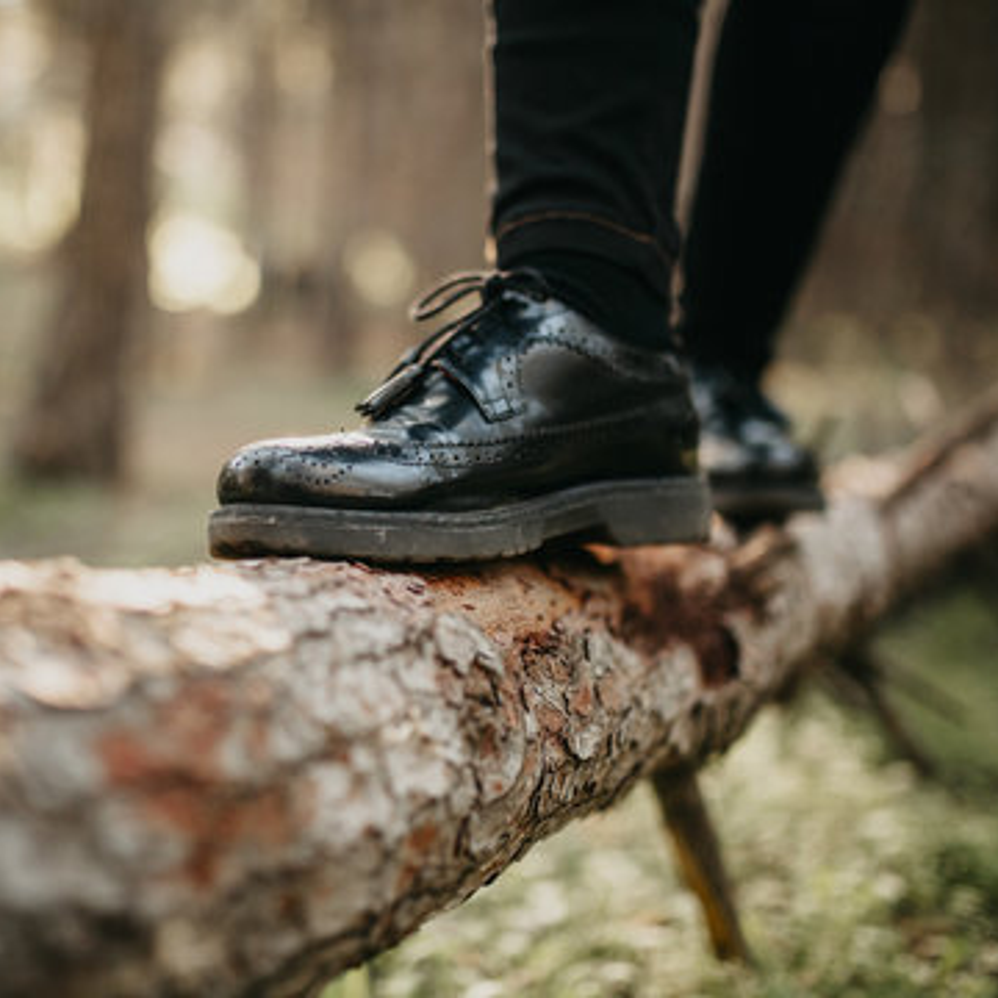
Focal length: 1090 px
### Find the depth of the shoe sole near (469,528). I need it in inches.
22 inches

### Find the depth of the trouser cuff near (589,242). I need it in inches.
25 inches

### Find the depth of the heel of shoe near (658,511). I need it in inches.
25 inches

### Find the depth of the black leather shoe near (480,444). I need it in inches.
22 inches

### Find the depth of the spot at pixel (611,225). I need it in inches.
25 inches

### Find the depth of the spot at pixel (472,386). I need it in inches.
23 inches

